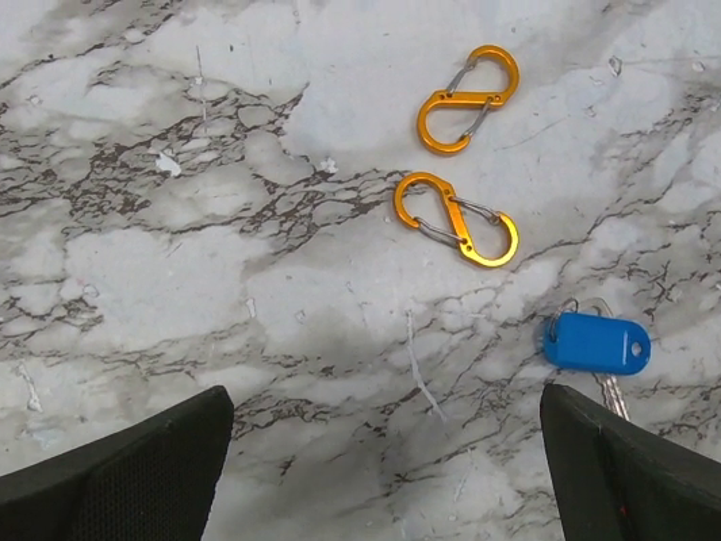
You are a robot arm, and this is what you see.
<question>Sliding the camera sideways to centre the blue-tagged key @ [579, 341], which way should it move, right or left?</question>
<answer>right</answer>
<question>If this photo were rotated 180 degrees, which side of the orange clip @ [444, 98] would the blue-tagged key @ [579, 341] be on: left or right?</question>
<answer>left</answer>
